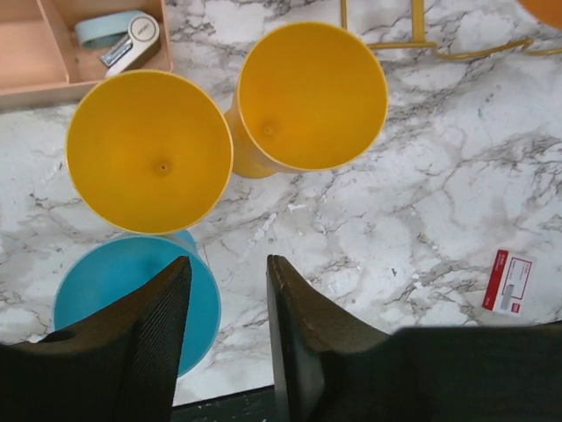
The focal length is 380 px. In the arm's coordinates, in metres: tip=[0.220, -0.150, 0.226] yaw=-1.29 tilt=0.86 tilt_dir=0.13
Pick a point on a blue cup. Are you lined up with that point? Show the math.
Blue cup: at (123, 263)
Going straight down, the gripper lands at: (197, 229)
Error right in the picture ≈ -0.048 m
Error up in the picture ≈ -0.006 m
Picture right, in the arm's axes = (cos(yaw), sin(yaw)) = (cos(-1.29), sin(-1.29)) = (0.277, -0.961)
Picture up, in the arm's axes = (-sin(yaw), cos(yaw)) = (0.961, 0.277)
Move = error right · picture right + error up · picture up = -0.048 · (0.277, -0.961) + (-0.006) · (0.961, 0.277) = (-0.019, 0.044) m
Target = tip + move = (0.220, -0.150) + (-0.019, 0.044) = (0.201, -0.106) m
Length of the move = √((-0.019)² + 0.044²) = 0.048 m
Lined up (within 0.02 m)? 0.048 ≥ 0.02, so no
